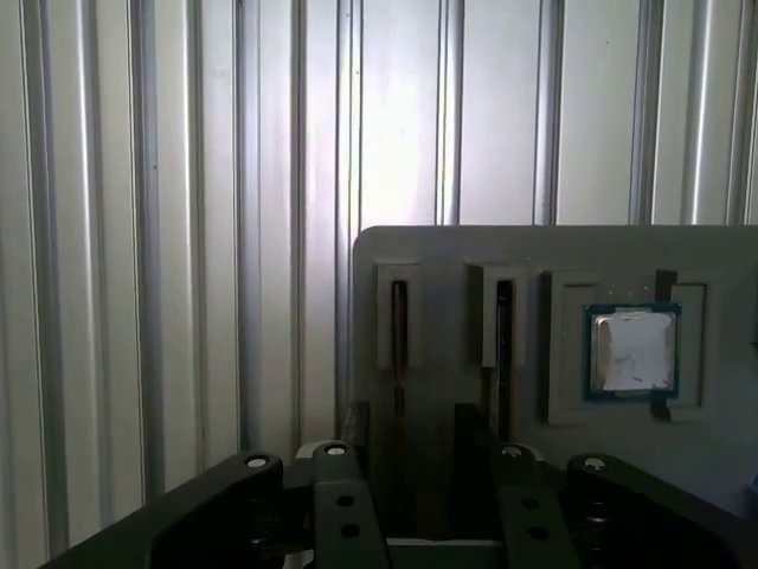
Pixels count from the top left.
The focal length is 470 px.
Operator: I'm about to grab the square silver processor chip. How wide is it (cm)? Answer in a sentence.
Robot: The square silver processor chip has a width of 3.2 centimetres.
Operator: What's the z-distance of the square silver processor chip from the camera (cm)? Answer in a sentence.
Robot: Looking through the camera, the square silver processor chip is about 17.1 centimetres away.
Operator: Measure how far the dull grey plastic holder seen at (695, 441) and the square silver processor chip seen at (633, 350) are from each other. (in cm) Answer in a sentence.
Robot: The Euclidean distance from the dull grey plastic holder seen at (695, 441) to the square silver processor chip seen at (633, 350) measures 5.4 centimetres.
